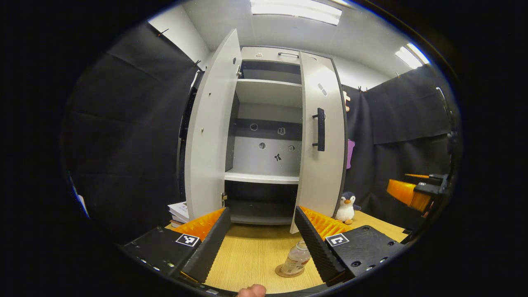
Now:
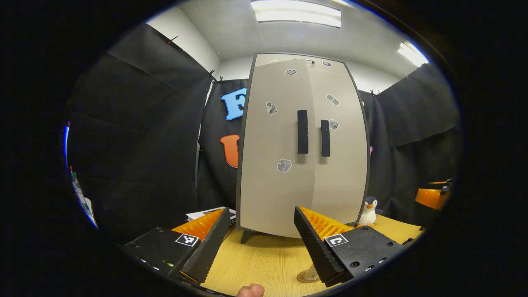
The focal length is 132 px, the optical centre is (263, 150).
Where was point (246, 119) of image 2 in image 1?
moved
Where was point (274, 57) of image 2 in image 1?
[259, 50]
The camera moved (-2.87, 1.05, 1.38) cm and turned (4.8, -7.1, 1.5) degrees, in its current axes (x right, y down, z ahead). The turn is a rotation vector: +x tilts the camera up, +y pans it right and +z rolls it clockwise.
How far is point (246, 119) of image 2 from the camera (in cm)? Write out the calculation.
In image 1: it moved, so can't triangulate
Depth ≈ 44.2 cm
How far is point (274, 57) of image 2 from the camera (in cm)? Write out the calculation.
In image 1: (259, 50)
Lens distortion: too large to triangulate
Depth ≈ 51.5 cm
